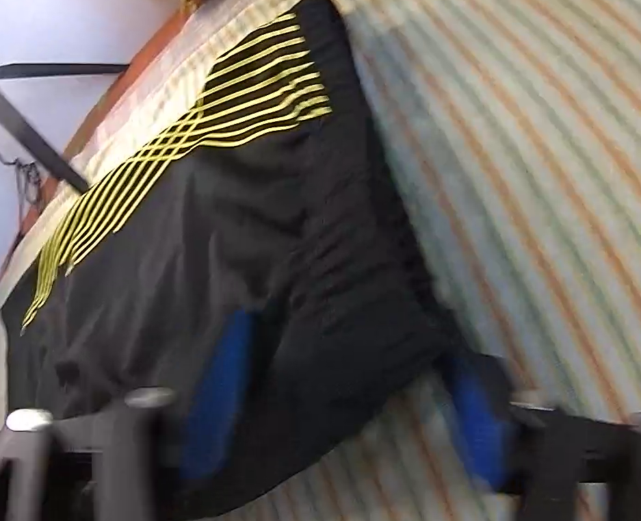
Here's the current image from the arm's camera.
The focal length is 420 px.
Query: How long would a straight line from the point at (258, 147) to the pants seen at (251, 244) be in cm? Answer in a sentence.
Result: The 3D distance between the point at (258, 147) and the pants seen at (251, 244) comes to 4.5 cm.
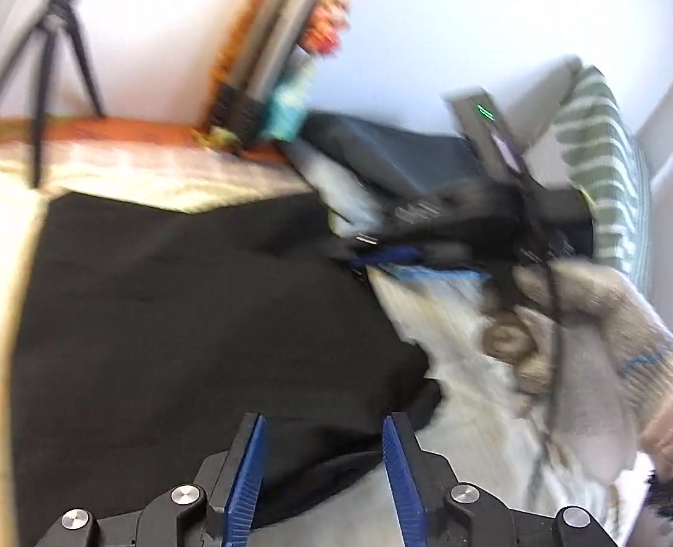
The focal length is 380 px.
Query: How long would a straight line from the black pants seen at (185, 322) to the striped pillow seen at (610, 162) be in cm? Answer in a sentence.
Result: The 3D distance between the black pants seen at (185, 322) and the striped pillow seen at (610, 162) comes to 76.4 cm.
